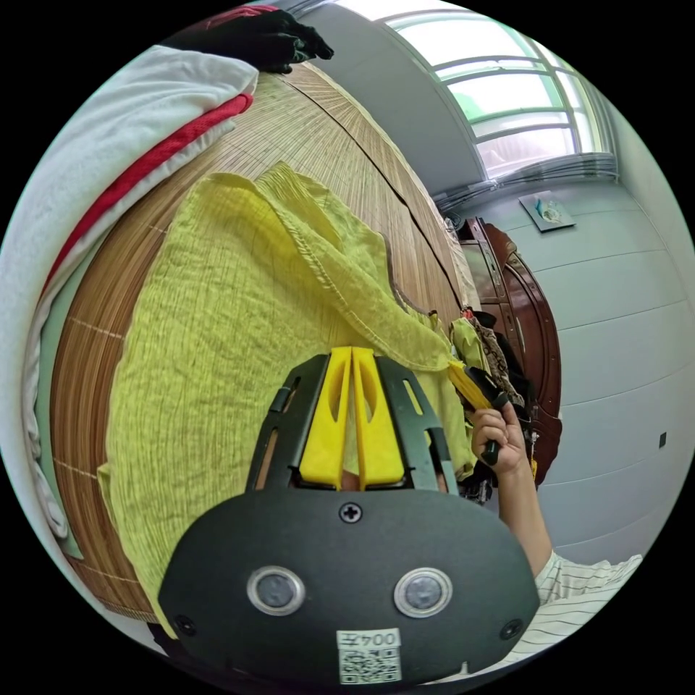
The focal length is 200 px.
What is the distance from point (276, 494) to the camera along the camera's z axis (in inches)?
1.91

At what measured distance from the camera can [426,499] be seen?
0.05 meters

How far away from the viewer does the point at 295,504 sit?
4.7 centimetres

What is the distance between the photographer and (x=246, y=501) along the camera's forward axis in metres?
0.05

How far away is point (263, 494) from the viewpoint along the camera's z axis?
0.05m

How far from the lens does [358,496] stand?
4.9cm

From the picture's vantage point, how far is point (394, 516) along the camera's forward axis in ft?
0.14

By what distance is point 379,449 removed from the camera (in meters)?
0.07

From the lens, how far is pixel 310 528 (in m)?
0.04
